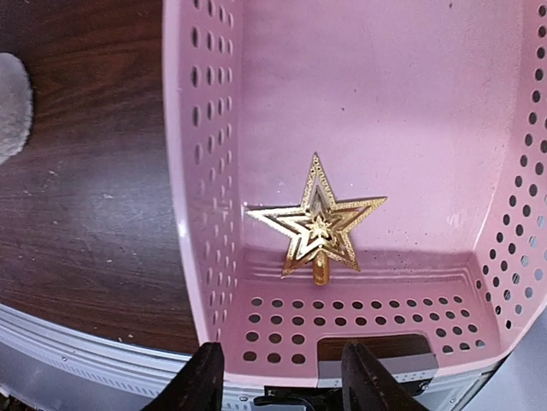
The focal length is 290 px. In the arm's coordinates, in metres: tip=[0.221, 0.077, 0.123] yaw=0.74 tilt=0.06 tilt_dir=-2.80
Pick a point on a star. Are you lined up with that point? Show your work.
Star: pixel (318, 226)
Going straight down, the gripper lands at: (289, 222)
Gap right in the image ≈ 0.019 m
Gap up in the image ≈ -0.003 m
Image right, in the arm's axes = (cos(yaw), sin(yaw)) = (cos(0.74), sin(0.74)) = (0.738, 0.674)
Image up, in the arm's axes = (-sin(yaw), cos(yaw)) = (-0.674, 0.738)
Move = gap right × image right + gap up × image up = 0.019 × (0.738, 0.674) + (-0.003) × (-0.674, 0.738) = (0.016, 0.011) m
Goal = tip + move = (0.221, 0.077) + (0.016, 0.011) = (0.237, 0.088) m
Length of the move = √(0.016² + 0.011²) = 0.019 m
Lined up (within 0.02 m)? 0.019 < 0.02, so yes
